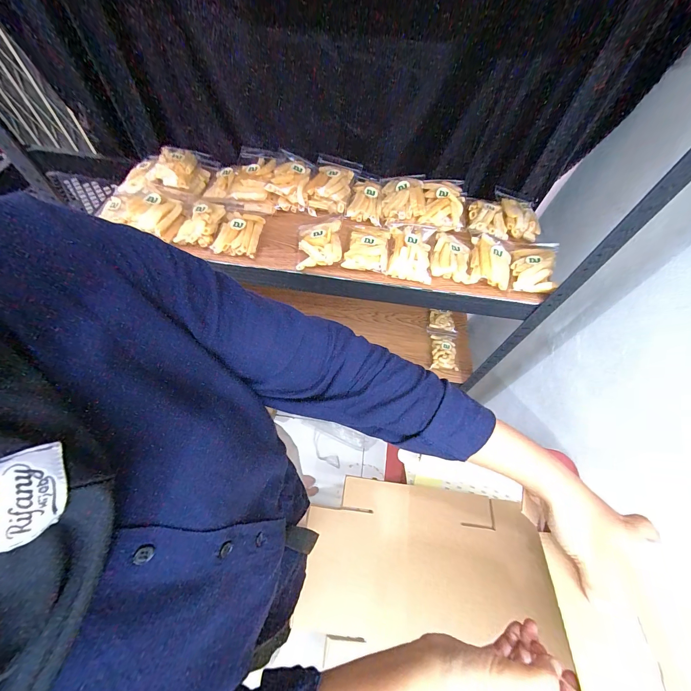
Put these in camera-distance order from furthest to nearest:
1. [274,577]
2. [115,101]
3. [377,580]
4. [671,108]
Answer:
[115,101] → [671,108] → [377,580] → [274,577]

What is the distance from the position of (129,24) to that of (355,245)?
565mm

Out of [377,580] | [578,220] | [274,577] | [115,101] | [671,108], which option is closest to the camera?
[274,577]

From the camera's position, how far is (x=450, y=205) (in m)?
0.61

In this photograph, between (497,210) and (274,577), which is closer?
(274,577)

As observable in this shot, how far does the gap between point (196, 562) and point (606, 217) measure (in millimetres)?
920

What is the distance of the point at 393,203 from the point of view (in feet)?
2.04

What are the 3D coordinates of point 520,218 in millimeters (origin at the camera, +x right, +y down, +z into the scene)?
(364, -265, 625)

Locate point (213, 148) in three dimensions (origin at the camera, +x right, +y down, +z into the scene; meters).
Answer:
(-0.309, -0.461, 0.701)

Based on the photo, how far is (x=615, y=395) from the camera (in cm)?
55.4

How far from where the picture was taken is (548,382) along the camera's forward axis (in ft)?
2.35

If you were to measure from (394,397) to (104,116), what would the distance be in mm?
887

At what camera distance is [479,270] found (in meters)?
0.56

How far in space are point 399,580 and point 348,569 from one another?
8.0 centimetres

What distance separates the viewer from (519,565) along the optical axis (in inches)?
19.15

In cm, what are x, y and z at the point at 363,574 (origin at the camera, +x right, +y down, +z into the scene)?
(2.7, 35.4, 46.2)

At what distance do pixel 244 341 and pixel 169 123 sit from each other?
737 mm

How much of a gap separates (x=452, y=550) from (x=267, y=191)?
73.9 cm

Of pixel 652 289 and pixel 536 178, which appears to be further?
pixel 536 178

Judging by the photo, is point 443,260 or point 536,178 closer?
point 443,260

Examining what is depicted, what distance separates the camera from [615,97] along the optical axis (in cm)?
51.4

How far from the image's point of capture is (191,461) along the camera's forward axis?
197mm

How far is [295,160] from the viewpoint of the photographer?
2.107 ft
